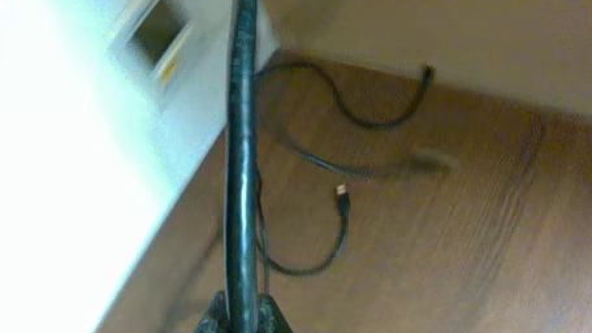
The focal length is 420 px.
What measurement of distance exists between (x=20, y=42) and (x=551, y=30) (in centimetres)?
53.1

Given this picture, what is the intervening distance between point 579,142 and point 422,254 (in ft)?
0.742

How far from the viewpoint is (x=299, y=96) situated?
0.667 m

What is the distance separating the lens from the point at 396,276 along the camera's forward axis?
1.653 ft

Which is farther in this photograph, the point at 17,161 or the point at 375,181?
the point at 375,181

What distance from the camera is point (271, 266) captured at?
0.545 m

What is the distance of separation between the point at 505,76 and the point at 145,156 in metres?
0.474

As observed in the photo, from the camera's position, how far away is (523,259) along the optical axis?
48.3 centimetres

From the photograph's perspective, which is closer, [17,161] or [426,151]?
[17,161]

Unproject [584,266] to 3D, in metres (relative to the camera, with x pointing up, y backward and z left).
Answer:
(-0.101, -0.467, -0.292)

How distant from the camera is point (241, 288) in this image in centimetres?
8.7

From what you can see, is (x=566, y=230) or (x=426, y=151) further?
(x=426, y=151)

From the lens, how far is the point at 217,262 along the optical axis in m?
0.565

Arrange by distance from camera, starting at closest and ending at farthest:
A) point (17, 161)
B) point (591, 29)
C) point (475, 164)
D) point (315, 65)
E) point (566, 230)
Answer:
point (17, 161) < point (591, 29) < point (566, 230) < point (475, 164) < point (315, 65)

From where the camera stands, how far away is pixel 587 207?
0.493 m

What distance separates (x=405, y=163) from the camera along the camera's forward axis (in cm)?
57.0

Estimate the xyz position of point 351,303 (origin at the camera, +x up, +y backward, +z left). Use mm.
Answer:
(-158, -500, -63)

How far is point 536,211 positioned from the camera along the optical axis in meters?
0.504

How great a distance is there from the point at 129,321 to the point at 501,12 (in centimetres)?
58.8

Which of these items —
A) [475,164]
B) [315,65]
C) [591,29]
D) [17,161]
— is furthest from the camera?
[315,65]

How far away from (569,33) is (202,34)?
41.1 cm

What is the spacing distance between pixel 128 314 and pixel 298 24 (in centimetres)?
50.7

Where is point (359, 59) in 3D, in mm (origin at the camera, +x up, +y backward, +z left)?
(168, -672, -97)
